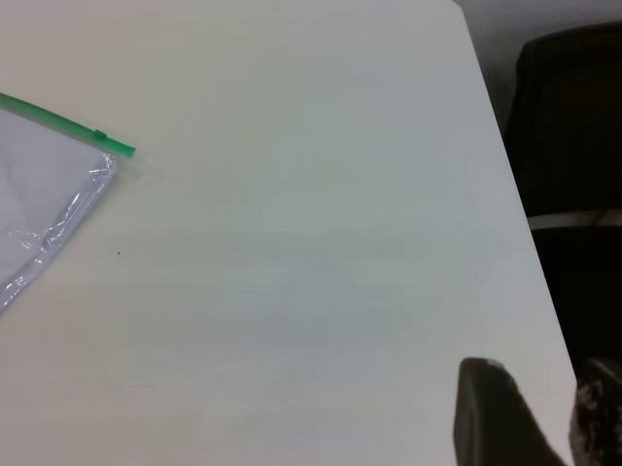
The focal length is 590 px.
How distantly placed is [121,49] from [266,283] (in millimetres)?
325

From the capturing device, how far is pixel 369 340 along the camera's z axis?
1.612ft

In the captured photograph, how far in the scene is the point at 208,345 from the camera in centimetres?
48.0

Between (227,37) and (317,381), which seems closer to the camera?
(317,381)

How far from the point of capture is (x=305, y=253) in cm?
53.0

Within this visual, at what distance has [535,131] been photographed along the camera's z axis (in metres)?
0.86

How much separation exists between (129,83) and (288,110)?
168 mm

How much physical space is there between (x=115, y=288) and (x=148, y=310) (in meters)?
0.04

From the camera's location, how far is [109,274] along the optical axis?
50.6cm

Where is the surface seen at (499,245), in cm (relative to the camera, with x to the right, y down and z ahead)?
(17.9, 0.7, 55.1)

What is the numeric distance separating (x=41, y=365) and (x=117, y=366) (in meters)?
0.06

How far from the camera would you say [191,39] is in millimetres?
665

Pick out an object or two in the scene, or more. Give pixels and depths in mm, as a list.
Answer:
- dark chair [573,126]: 846 mm
- bag [39,194]: 542 mm
- slider [99,134]: 576 mm

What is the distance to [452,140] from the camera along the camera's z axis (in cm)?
61.6

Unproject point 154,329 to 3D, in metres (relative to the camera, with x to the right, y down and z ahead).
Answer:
(-0.124, 0.075, 0.484)

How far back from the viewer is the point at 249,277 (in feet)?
1.69

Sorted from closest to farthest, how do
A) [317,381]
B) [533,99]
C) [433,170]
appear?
1. [317,381]
2. [433,170]
3. [533,99]

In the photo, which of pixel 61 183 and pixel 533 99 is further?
pixel 533 99
